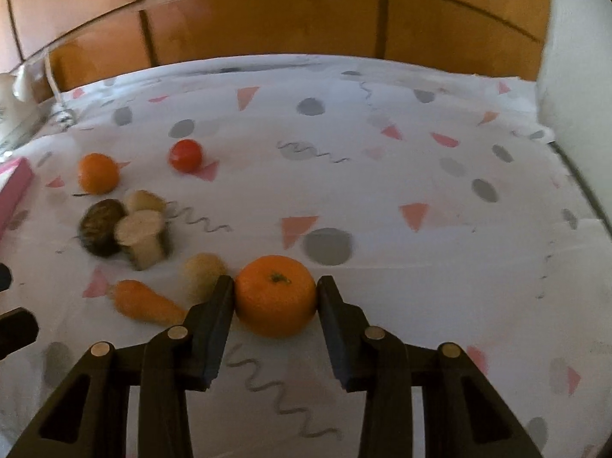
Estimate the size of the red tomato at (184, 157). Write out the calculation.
True size ≈ 2.8 cm
Edge pixels: (178, 171), (193, 140)
Apparent size = √((193 - 178)² + (171 - 140)²) = 34 px
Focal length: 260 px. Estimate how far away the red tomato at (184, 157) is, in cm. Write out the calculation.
Depth = focal length × true size / apparent size = 260 × 2.8 / 34 = 21.4 cm
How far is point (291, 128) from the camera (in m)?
0.251
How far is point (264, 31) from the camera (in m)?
0.346
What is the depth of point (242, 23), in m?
0.337
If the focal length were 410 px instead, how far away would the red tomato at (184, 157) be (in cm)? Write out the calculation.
Depth = focal length × true size / apparent size = 410 × 2.8 / 34 = 33.8 cm
